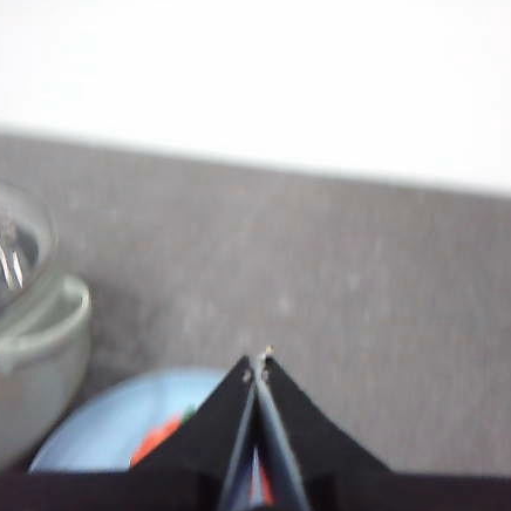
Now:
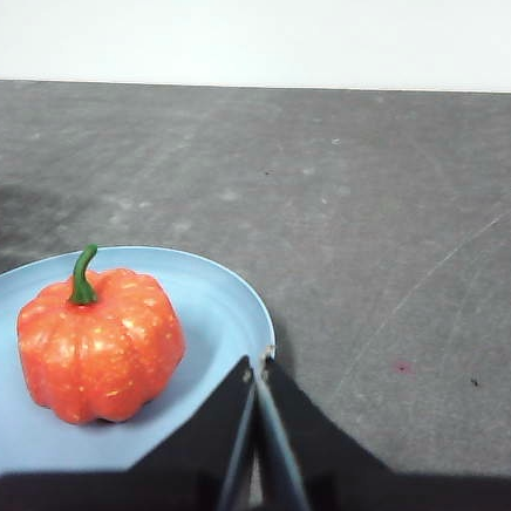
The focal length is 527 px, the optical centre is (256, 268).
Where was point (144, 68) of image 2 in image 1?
[206, 141]
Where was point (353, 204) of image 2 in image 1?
[393, 326]
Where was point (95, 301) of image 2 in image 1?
hidden
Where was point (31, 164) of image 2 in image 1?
[111, 251]
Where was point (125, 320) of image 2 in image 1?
hidden
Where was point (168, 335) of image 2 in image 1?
hidden
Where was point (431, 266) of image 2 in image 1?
[459, 406]
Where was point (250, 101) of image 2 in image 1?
[302, 186]
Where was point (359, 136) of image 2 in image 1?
[401, 241]
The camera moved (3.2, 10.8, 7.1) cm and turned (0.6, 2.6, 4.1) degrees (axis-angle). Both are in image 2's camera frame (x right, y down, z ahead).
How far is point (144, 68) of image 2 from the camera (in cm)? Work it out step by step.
Match in image 1: (206, 141)
Lens distortion: small
Corrected for the turn = (206, 141) rotated by (-0.6, -2.6, -4.1) degrees = (173, 151)
Shift in y = 151 - 68 = 83 px
Pixels from centre = 151 - 268 = -117 px
Depth = (focal length · move down - pixels from centre · move ahead) / shift = (527 · 10.8 - (-117) · 7.1) / 83 = (5691.6 - (-830.7)) / 83 = 6522.3 / 83 = 78.6 cm
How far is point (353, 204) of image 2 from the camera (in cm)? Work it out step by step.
Match in image 1: (393, 326)
Lens distortion: small
Corrected for the turn = (393, 326) rotated by (-0.6, -2.6, -4.1) degrees = (372, 322)
Shift in y = 322 - 204 = 118 px
Pixels from centre = 322 - 268 = 54 px
Depth = (focal length · move down - pixels from centre · move ahead) / shift = (527 · 10.8 - 54 · 7.1) / 118 = (5691.6 - 383.4) / 118 = 5308.2 / 118 = 45.0 cm
